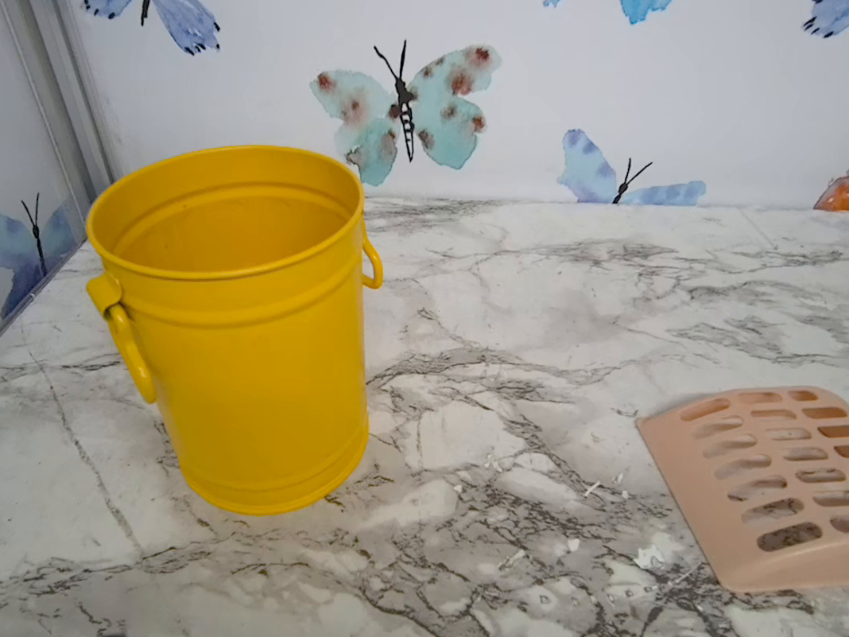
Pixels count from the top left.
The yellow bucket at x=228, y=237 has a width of 0.085 m.
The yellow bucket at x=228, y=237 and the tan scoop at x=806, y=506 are 0.260 m apart.
